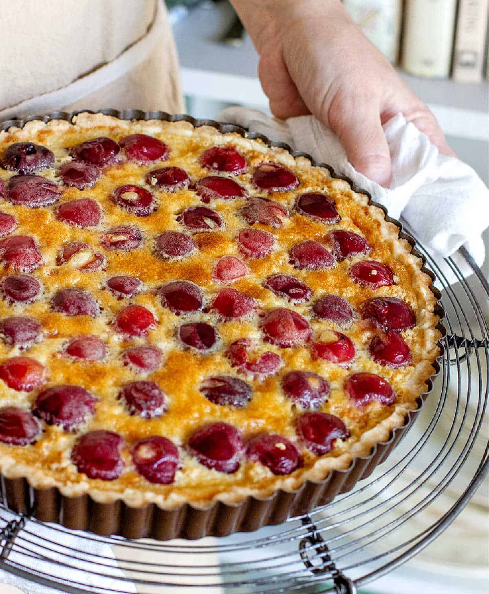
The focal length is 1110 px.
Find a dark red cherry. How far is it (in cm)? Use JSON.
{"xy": [64, 405], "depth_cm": 43.9}
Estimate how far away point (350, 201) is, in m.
0.567
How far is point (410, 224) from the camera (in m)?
0.580
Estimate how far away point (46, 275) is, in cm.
49.9
